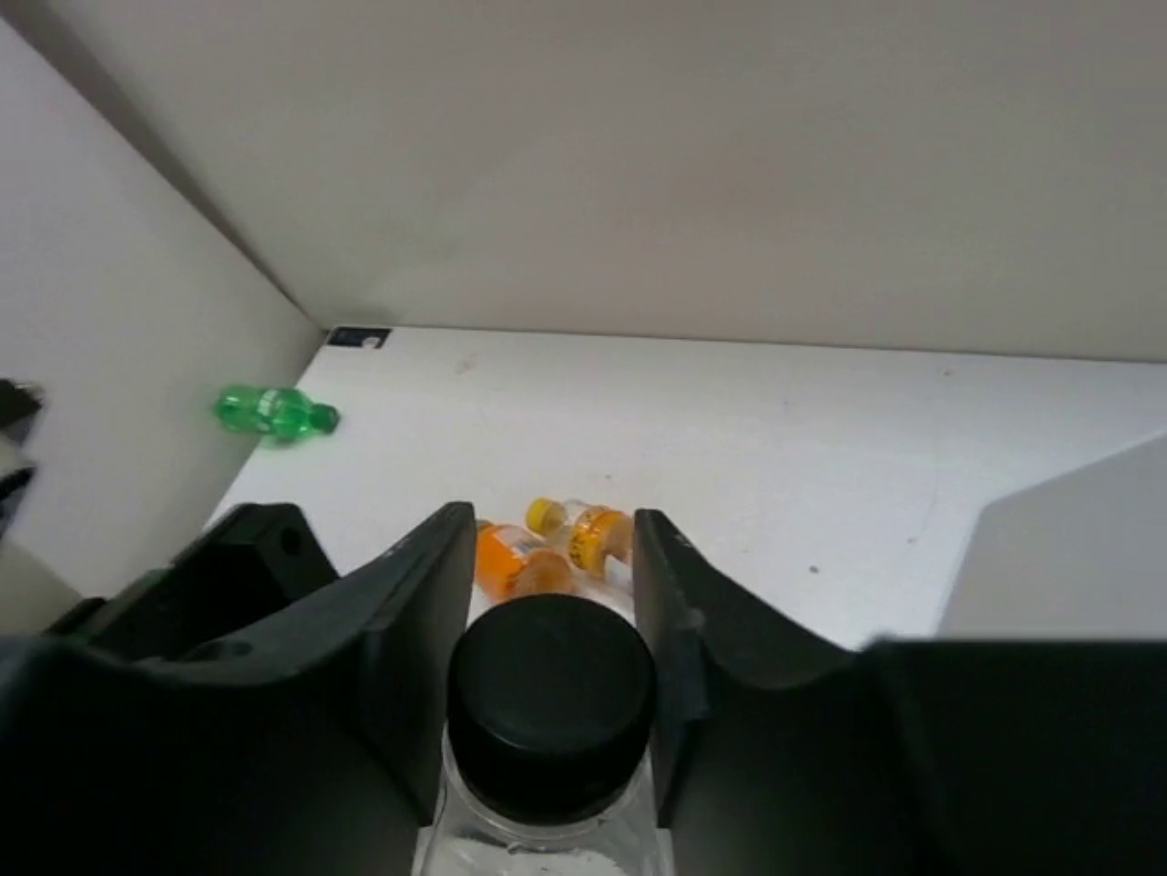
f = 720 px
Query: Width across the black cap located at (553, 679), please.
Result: 30 mm
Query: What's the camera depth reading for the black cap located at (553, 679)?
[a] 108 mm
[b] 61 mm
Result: [a]
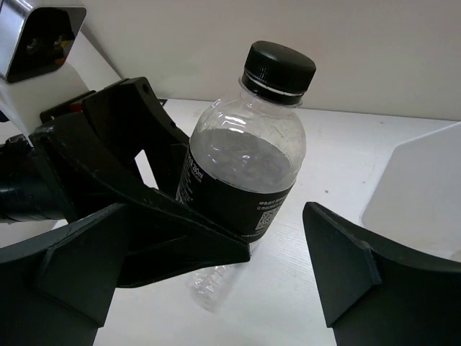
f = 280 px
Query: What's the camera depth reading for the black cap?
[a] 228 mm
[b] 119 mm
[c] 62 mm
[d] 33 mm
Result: [b]
